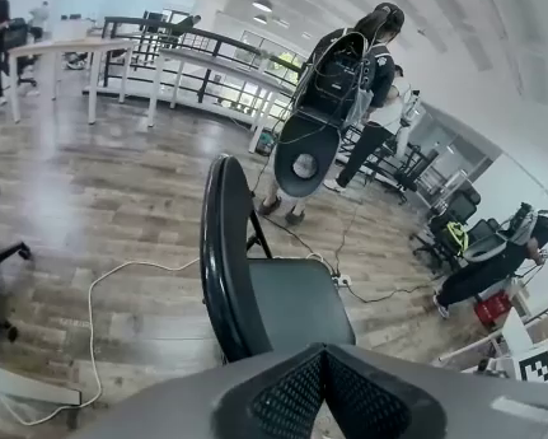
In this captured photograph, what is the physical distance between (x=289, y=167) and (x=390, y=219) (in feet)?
6.88

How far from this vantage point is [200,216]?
1247 millimetres

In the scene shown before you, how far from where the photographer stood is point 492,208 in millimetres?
1844

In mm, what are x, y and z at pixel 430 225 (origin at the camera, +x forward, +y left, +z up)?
(1974, -2010, -17)

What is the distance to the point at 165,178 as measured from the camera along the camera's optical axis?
4.540 feet

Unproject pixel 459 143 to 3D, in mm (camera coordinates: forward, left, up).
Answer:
(3337, -4448, 2188)

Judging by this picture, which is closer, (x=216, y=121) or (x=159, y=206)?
(x=159, y=206)

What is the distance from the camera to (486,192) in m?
1.99

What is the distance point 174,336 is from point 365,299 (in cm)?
119.0

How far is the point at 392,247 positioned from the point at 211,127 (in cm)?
251.4

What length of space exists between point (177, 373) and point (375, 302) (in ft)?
4.27

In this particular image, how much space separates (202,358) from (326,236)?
1239 millimetres

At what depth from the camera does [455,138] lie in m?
3.42

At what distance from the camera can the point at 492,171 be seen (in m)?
1.94

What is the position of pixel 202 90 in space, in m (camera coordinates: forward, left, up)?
(2.361, 0.981, 1.670)

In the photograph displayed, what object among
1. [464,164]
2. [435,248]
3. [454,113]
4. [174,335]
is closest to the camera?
[174,335]

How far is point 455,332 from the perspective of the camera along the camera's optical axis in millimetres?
1178

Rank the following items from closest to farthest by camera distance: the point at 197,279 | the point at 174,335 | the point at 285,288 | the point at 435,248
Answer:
the point at 285,288
the point at 174,335
the point at 197,279
the point at 435,248

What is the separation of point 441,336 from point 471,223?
231.1 cm

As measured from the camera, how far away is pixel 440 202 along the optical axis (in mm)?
3838

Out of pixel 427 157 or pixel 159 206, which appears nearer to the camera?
pixel 159 206

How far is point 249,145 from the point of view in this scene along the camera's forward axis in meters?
2.14

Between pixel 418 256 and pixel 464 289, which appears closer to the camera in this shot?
pixel 464 289
